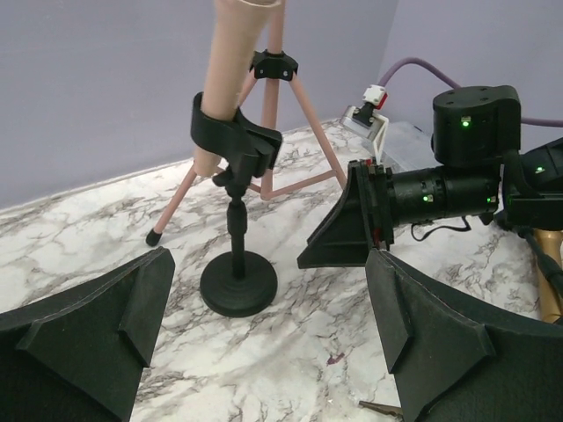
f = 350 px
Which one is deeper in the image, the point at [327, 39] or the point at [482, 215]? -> The point at [327, 39].
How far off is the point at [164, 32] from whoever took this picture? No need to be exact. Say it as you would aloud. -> Fifty-eight centimetres.
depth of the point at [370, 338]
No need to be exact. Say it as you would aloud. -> Forty-five centimetres.
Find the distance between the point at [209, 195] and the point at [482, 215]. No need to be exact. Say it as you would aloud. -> Forty-six centimetres.
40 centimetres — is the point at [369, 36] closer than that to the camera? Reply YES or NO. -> NO.
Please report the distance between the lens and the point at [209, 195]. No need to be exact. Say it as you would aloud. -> Sixty-five centimetres.
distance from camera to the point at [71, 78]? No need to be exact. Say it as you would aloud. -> Fifty-four centimetres.
